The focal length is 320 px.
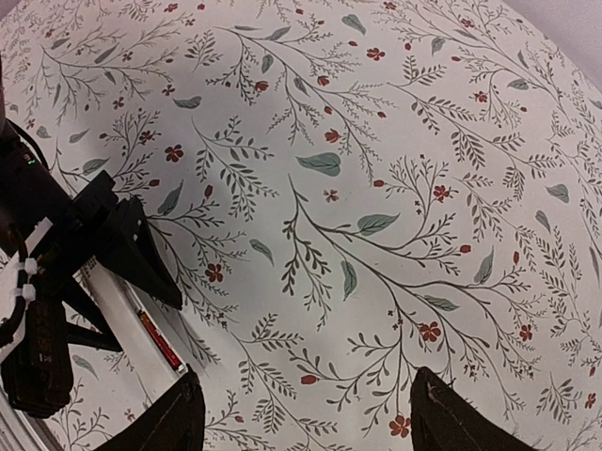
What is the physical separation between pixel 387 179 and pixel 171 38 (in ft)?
0.844

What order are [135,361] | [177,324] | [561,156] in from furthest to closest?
[561,156] → [177,324] → [135,361]

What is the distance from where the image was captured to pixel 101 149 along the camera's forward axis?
249mm

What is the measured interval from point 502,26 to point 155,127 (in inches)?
15.47

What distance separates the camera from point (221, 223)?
0.232m

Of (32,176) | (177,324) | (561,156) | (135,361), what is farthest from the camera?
(561,156)

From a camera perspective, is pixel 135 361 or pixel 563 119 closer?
pixel 135 361

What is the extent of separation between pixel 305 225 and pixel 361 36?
0.636 feet

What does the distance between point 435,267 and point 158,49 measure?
32.8 cm

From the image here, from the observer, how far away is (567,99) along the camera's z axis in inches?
10.05

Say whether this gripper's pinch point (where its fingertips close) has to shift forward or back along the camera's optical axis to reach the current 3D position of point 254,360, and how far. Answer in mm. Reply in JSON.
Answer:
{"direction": "forward", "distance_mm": 117}

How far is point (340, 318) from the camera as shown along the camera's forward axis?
216 millimetres

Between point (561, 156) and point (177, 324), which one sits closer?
point (177, 324)

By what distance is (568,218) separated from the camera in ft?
0.744

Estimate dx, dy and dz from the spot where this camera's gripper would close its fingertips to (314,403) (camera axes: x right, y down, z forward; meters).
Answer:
(0.007, 0.076, 0.110)

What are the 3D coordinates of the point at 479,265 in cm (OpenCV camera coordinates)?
(13.7, 3.3, 22.1)

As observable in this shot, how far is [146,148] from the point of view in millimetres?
248

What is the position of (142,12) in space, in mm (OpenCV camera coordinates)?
(-188, -248, 289)

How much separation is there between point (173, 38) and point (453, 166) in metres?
0.297

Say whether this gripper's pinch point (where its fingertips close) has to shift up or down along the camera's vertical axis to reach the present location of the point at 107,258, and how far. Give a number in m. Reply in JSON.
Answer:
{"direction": "up", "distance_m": 0.033}

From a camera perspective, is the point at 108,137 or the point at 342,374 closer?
the point at 342,374

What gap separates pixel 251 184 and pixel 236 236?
41 mm

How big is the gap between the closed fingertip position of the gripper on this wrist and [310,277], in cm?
13.0

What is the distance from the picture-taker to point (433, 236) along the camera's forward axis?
0.744ft

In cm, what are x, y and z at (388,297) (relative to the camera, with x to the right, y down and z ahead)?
(6.1, 5.3, 21.8)

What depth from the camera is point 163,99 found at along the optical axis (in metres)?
0.258

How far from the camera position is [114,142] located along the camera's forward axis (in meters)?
0.250
